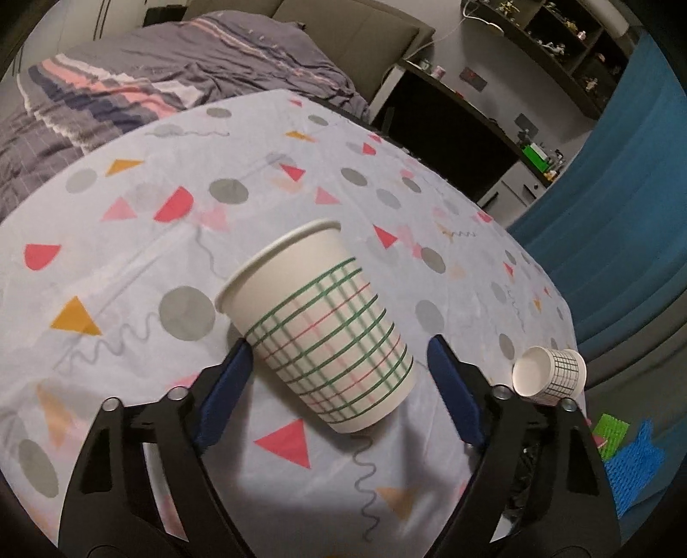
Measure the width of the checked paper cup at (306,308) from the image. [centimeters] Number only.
5.1
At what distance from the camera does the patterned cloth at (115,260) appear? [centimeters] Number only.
11.0
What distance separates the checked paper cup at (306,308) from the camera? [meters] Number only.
0.087
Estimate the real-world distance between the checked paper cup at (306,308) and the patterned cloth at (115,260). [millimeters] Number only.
123
